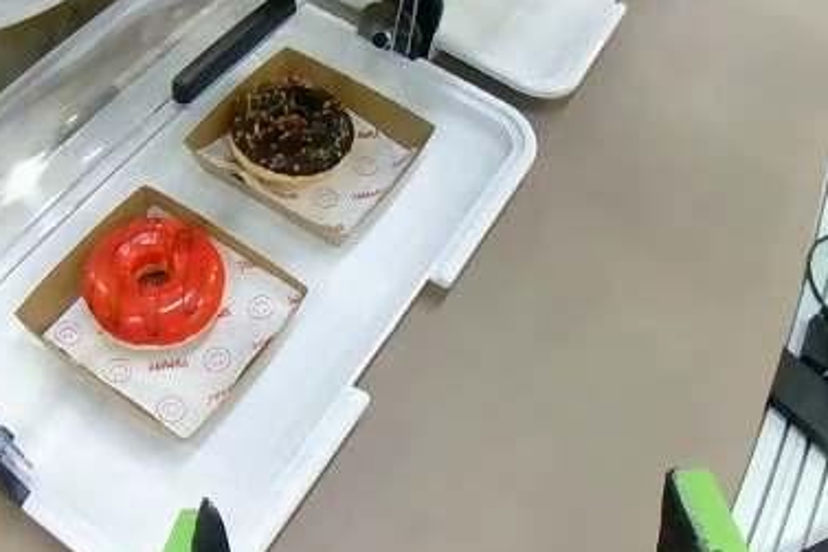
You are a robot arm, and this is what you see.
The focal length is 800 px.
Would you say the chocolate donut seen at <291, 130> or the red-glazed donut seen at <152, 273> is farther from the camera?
chocolate donut
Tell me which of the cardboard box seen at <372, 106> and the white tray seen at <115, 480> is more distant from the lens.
cardboard box
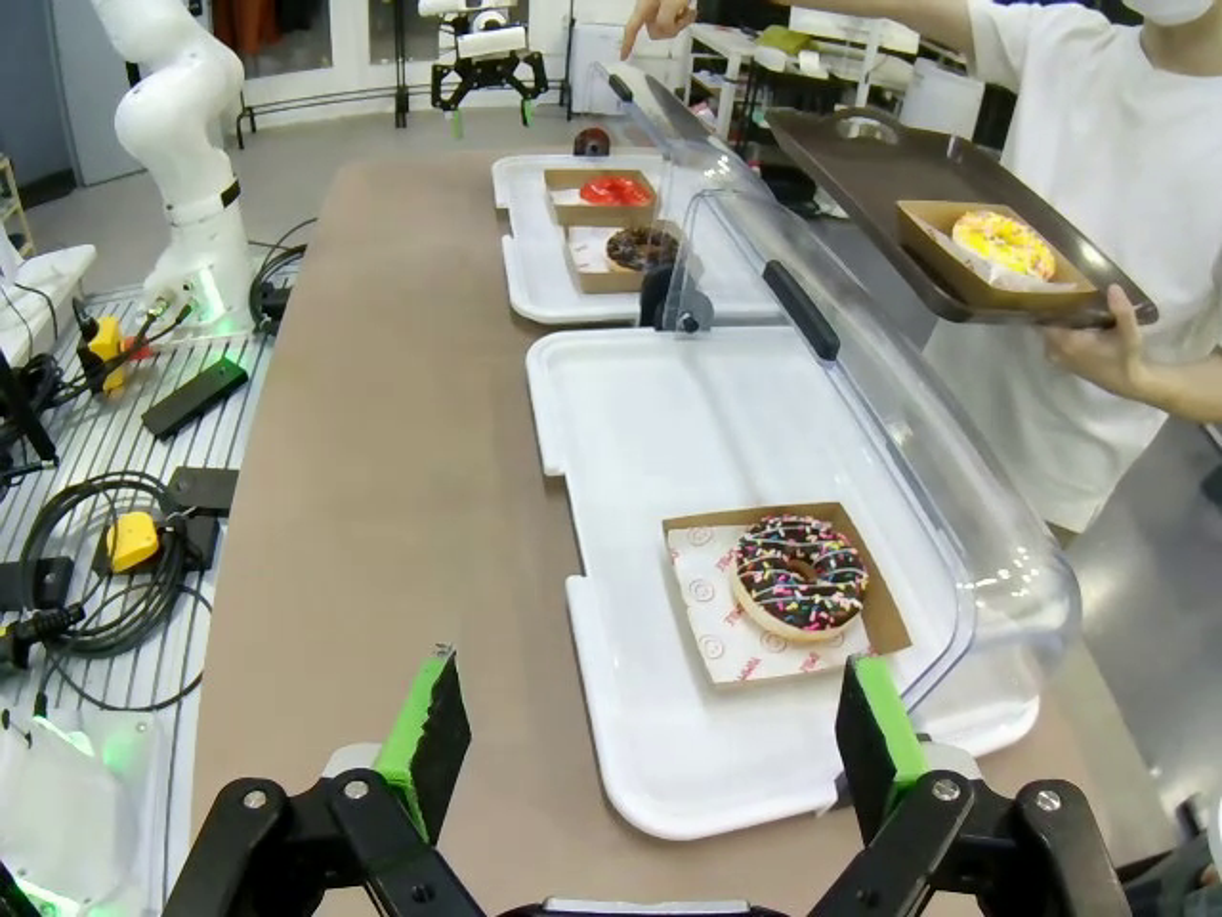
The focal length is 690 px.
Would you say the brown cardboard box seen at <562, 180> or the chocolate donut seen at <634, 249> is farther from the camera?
brown cardboard box
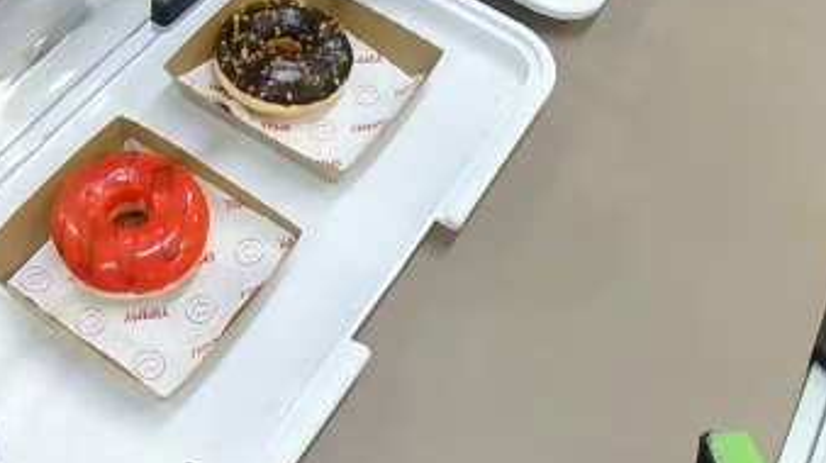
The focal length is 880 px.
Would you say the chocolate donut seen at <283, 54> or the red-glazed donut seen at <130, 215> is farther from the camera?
chocolate donut
